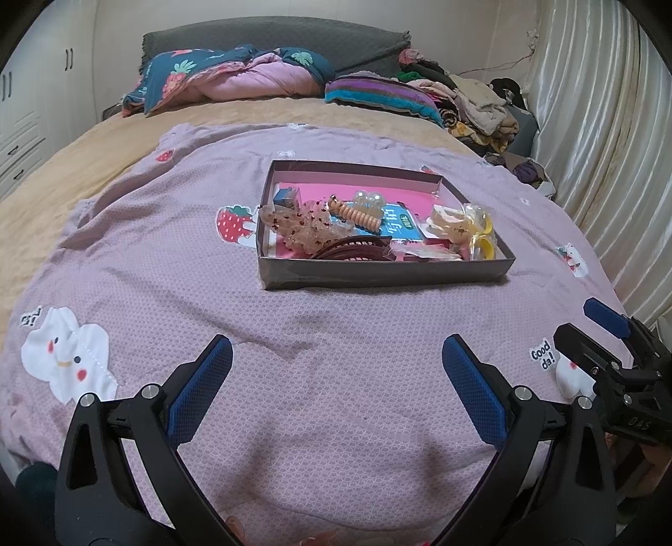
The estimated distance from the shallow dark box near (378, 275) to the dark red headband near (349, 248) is 4.0 cm.
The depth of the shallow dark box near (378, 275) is 24.5 cm.
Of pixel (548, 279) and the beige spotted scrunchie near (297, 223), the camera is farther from pixel (548, 279).
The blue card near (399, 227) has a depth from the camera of 34.2 cm.
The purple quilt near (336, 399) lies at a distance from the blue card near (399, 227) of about 24.2 cm.
